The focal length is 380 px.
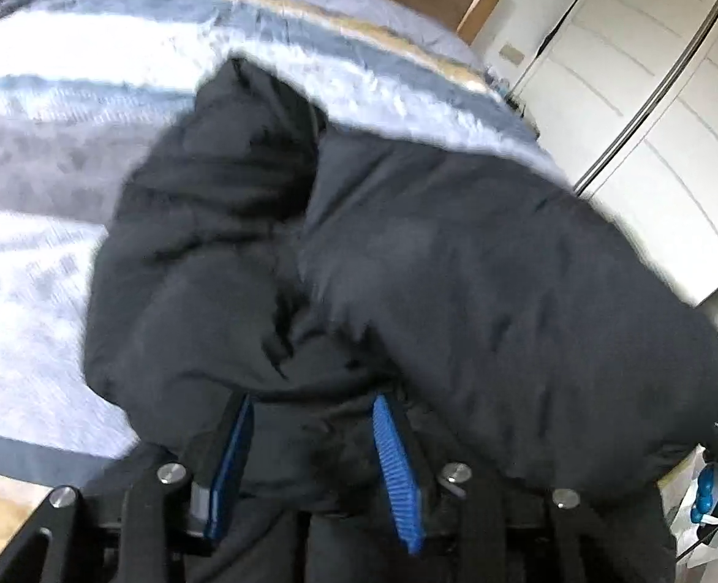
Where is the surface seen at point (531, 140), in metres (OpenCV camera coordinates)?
(0.551, -0.469, 1.031)

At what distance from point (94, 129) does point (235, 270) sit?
0.28 meters

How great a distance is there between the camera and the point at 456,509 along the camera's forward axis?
0.07m

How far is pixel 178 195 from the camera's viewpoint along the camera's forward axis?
0.643 feet

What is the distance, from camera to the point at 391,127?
0.57 m

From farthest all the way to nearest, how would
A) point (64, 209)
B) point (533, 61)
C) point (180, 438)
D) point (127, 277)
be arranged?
point (533, 61)
point (64, 209)
point (127, 277)
point (180, 438)

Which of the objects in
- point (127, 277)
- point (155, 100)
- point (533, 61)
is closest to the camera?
point (127, 277)

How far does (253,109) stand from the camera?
0.700ft

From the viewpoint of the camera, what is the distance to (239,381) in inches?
5.87

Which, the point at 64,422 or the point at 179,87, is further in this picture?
the point at 179,87

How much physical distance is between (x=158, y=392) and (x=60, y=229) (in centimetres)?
17.6

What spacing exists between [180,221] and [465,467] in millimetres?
178

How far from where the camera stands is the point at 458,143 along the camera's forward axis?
0.68 m

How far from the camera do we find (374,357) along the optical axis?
162 mm

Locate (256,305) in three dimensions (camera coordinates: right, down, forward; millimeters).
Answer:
(-46, 6, 168)

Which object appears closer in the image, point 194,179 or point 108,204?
point 194,179

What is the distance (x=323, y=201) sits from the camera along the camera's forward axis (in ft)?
0.62

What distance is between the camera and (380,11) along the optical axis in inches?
44.69

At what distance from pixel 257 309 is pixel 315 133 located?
5.48 inches

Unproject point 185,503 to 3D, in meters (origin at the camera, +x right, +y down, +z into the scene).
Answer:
(-0.034, 0.044, 0.062)

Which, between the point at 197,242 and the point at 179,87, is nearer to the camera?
the point at 197,242

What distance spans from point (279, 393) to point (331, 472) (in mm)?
41

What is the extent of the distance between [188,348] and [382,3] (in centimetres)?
152.3
